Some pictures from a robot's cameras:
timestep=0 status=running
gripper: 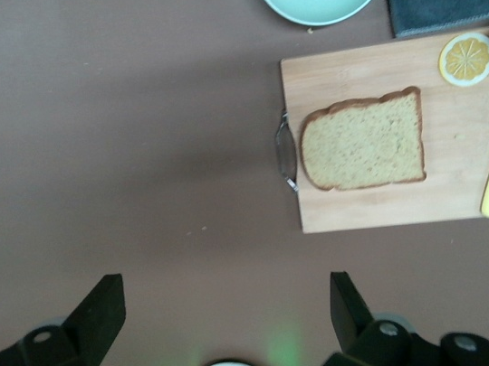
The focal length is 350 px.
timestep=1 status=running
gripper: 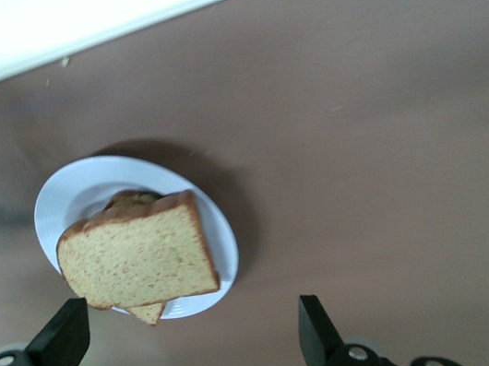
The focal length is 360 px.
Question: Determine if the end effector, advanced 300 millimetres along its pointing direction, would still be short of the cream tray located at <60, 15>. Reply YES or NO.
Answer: NO.

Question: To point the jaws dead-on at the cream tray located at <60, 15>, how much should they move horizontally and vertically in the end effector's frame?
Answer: Left: 116 millimetres, up: 172 millimetres.

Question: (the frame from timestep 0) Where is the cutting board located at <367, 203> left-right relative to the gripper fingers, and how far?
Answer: Right: 166 millimetres.

